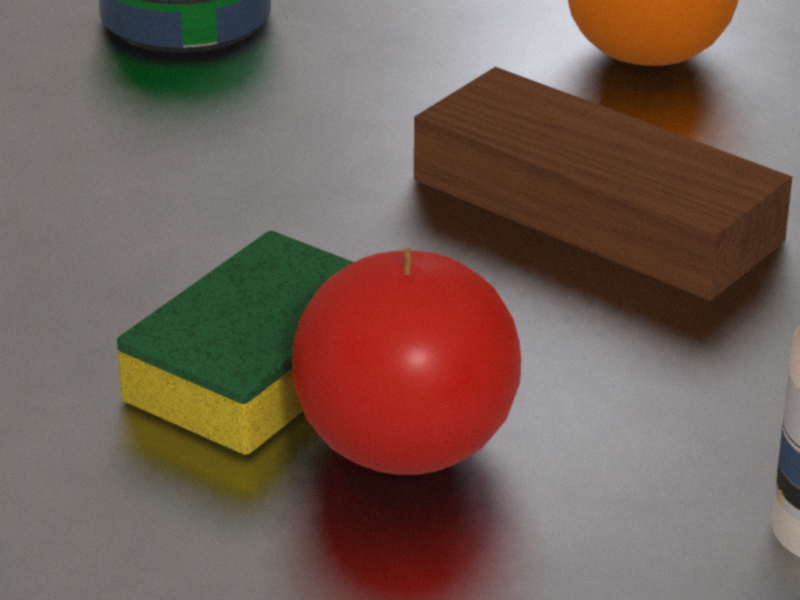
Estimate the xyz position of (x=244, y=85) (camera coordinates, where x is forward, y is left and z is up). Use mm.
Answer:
(1147, 74, 101)

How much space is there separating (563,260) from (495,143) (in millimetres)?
60

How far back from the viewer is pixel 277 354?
2.982 feet

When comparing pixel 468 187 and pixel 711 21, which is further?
pixel 711 21

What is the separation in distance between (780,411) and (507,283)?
0.135 metres

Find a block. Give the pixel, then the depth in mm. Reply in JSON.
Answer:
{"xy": [603, 181], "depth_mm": 1012}

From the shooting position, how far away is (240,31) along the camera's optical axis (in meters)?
1.176

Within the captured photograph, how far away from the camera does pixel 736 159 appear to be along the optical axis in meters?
1.028

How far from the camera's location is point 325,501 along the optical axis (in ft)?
2.900

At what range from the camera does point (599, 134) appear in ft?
3.428

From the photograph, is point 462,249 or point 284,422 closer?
point 284,422

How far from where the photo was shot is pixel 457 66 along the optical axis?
1164mm

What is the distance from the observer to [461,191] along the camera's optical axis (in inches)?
41.70

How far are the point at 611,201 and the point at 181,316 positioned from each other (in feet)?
0.634

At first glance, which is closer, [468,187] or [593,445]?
[593,445]

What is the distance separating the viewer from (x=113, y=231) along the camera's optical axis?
40.86 inches

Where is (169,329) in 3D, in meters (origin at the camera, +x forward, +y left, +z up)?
(0.922, 0.088, -0.011)

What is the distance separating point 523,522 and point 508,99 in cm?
25.9
